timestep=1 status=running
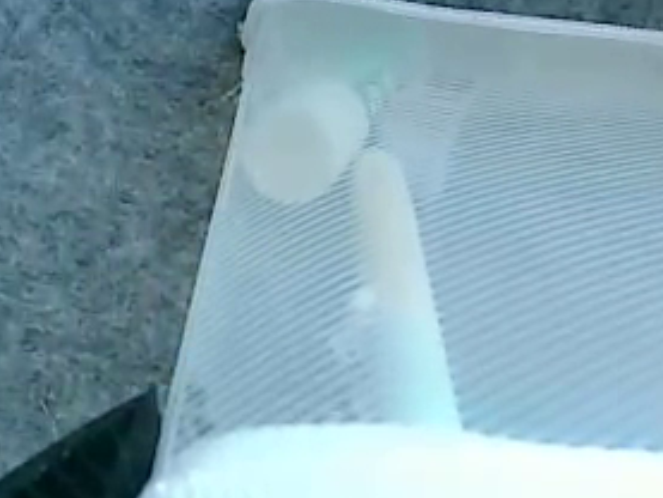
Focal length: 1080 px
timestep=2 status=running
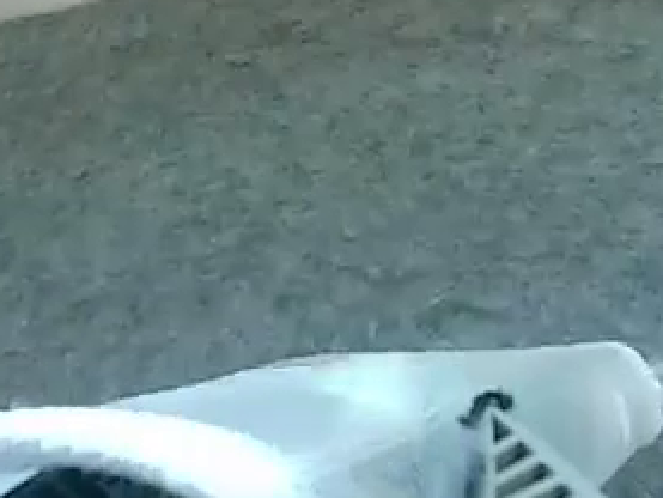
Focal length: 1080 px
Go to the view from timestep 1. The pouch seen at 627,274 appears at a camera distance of 29.6 centimeters.
